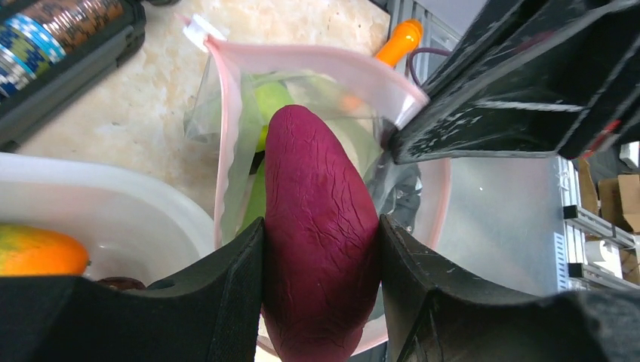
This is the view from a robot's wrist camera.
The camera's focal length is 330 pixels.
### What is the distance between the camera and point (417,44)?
540 millimeters

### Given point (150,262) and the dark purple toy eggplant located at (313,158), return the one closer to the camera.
the dark purple toy eggplant located at (313,158)

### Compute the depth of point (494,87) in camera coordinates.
120 millimeters

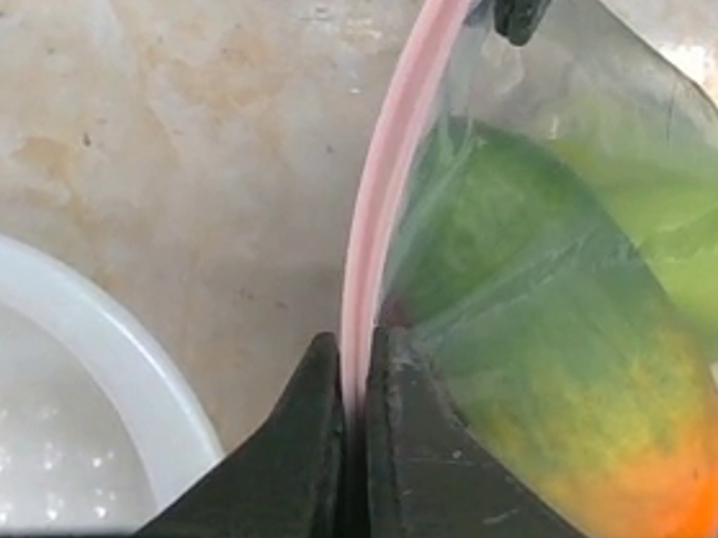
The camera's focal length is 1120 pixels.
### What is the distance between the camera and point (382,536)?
85 millimeters

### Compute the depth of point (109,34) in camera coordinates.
417 millimeters

